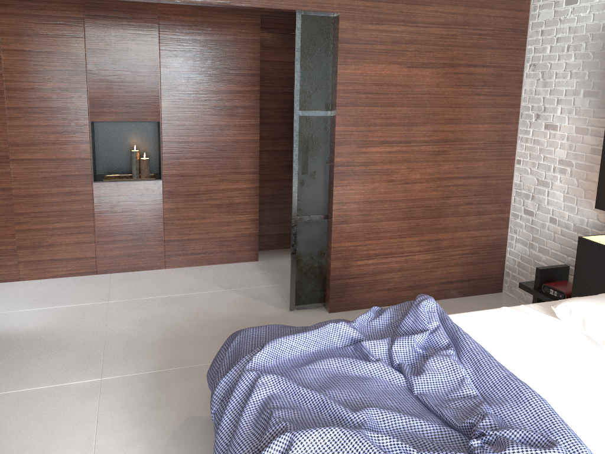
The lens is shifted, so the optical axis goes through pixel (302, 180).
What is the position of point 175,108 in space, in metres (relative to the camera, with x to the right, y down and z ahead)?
(-1.07, -0.60, 4.39)

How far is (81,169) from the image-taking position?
13.9ft

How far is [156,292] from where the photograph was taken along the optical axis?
13.4ft

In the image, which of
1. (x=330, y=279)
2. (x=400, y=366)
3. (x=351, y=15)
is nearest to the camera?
(x=400, y=366)

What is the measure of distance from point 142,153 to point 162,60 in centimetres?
79

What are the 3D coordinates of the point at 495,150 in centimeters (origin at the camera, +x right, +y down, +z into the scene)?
(148, -23, 399)

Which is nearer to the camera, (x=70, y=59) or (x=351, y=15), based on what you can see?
(x=351, y=15)

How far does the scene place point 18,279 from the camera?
4253mm

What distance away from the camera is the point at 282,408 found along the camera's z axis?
1.75 meters

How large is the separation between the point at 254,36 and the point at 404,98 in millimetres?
1537

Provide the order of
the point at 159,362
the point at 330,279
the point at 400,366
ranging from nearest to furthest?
the point at 400,366 → the point at 159,362 → the point at 330,279

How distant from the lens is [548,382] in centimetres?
218

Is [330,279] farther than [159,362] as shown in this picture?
Yes

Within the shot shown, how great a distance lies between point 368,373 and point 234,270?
270 cm

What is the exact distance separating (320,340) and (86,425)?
1.24 metres

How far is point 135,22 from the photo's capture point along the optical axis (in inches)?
164

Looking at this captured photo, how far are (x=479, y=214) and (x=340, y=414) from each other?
270cm

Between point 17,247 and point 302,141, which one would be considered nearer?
point 302,141

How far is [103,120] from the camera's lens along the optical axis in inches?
167

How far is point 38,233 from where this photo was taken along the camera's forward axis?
424 cm

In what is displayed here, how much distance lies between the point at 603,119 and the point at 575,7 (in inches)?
31.0

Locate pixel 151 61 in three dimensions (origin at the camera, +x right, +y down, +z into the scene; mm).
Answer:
(-1234, -974, 4267)

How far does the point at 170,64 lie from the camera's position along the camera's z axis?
4.32 meters
